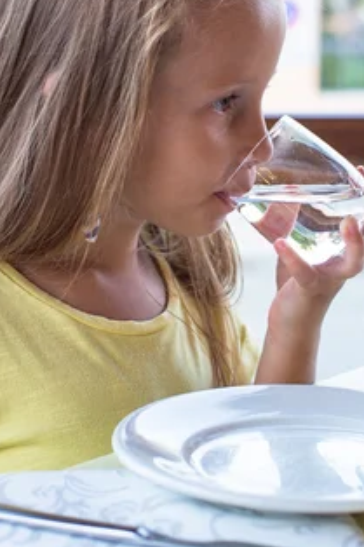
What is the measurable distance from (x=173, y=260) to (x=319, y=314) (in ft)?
0.74

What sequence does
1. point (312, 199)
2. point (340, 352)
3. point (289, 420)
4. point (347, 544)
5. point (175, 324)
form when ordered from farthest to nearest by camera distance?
1. point (340, 352)
2. point (175, 324)
3. point (312, 199)
4. point (289, 420)
5. point (347, 544)

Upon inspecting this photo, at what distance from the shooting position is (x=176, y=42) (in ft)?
3.97

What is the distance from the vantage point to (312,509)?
0.69 metres

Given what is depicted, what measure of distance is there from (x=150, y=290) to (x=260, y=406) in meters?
0.48

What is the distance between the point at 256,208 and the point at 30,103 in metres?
0.25

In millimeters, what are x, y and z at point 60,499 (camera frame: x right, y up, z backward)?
(-68, -126, -744)

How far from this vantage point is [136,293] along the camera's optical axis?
135 cm

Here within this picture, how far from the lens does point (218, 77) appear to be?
1.21 m

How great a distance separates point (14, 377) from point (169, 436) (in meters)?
0.34

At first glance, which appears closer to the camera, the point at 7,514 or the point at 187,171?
the point at 7,514

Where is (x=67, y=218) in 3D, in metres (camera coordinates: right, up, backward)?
(-0.11, 0.05, -1.25)

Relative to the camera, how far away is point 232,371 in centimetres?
140

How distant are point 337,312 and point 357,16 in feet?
18.0

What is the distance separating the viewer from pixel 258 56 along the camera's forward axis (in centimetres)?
121

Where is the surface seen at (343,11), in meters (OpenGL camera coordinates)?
(1.12, 1.82, -9.05)

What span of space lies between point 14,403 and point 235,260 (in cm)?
47

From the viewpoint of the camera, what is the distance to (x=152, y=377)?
1.26m

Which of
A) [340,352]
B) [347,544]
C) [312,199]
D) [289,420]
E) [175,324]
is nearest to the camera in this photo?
[347,544]

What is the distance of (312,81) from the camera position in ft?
28.4

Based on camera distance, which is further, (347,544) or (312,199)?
(312,199)

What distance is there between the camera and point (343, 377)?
44.3 inches
